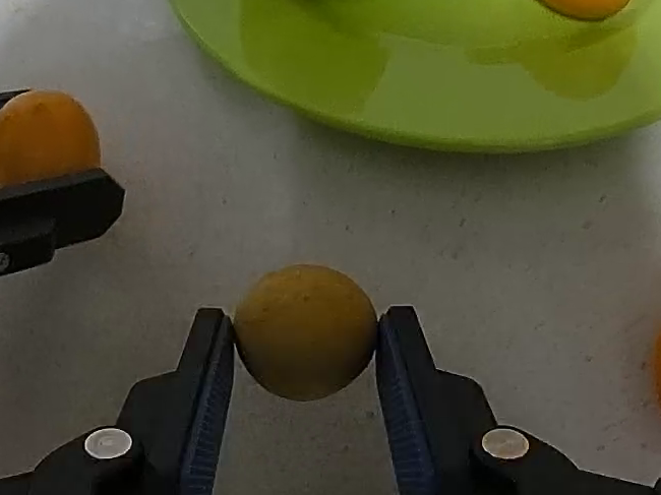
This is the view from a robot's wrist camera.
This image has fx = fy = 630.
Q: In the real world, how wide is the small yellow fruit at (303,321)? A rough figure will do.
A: 1 in
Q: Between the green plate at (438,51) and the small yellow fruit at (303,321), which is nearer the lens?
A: the small yellow fruit
